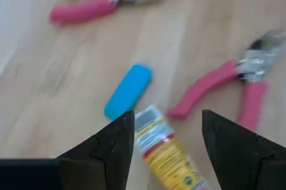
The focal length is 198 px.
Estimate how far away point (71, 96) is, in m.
0.19
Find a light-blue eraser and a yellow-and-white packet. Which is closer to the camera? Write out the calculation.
Light-blue eraser: at (129, 89), depth ~ 17.5 cm
Yellow-and-white packet: at (166, 153), depth ~ 14.1 cm
Comparison: 14.1 < 17.5
Answer: yellow-and-white packet
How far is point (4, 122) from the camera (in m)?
0.19
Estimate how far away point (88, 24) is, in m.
0.22
